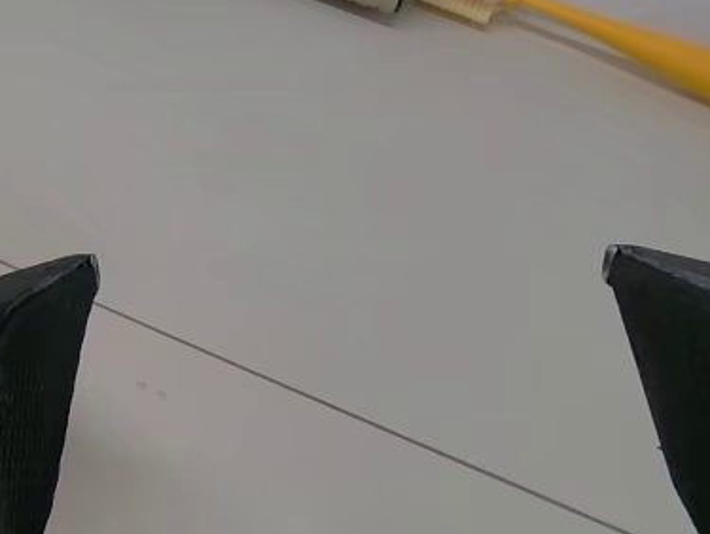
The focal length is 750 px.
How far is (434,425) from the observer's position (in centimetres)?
27.7

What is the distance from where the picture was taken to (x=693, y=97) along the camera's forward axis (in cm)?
55.6

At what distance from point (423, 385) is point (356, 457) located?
0.044 meters

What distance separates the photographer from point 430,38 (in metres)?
0.507

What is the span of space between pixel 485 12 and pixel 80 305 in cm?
50.5

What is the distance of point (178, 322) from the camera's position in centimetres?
27.5

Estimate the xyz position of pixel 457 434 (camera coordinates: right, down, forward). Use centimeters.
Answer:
(3.6, 5.9, 27.6)

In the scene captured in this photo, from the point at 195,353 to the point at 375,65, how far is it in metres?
0.258

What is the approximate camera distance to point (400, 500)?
0.251 m

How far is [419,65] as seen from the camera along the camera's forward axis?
477 mm

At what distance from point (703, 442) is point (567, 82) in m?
0.466

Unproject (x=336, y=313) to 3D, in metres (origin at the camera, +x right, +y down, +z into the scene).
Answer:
(-0.008, 0.018, 0.301)

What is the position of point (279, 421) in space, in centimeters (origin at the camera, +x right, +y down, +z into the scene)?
(-2.6, 5.3, 25.9)

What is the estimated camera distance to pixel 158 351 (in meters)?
0.264

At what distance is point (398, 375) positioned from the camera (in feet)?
0.944

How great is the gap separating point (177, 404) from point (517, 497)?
11.9 centimetres

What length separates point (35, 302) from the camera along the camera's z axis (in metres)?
0.079
